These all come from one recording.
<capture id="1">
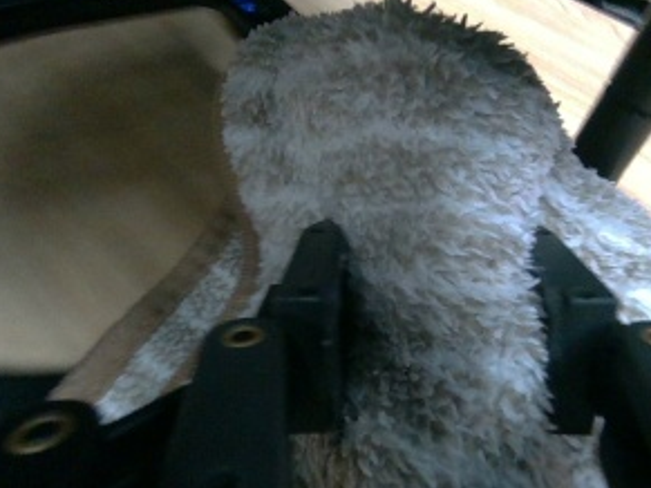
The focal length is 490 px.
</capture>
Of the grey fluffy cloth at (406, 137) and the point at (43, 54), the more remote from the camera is the point at (43, 54).
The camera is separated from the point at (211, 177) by 189 mm.
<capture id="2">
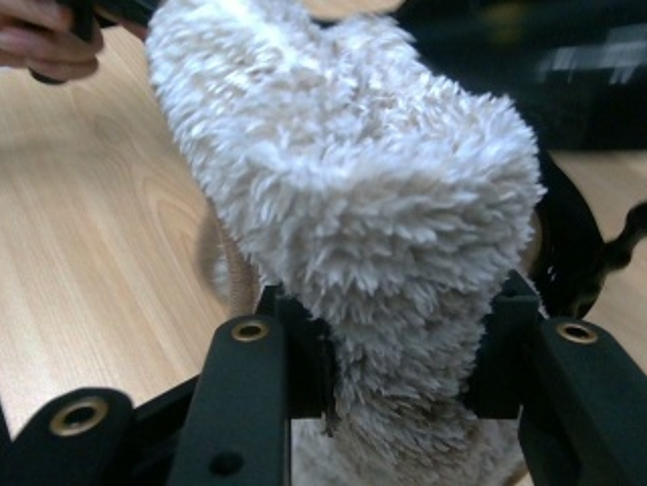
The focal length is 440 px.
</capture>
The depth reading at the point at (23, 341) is 259 mm.
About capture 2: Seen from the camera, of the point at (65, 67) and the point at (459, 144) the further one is the point at (65, 67).
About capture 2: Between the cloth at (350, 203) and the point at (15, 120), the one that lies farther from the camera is the point at (15, 120).
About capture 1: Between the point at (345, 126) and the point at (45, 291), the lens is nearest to the point at (345, 126).
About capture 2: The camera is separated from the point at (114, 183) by 343 mm.
